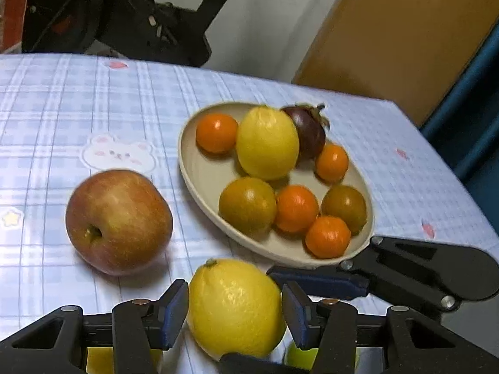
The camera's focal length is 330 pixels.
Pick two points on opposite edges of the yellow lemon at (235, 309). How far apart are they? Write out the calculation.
Real size ~ 4.3 cm
Edges: (232, 259), (238, 352)
Apparent size = sqrt((238 - 232)**2 + (352 - 259)**2) = 93 px
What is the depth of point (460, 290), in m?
0.129
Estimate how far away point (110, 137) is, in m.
0.264
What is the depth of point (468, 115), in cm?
57.3
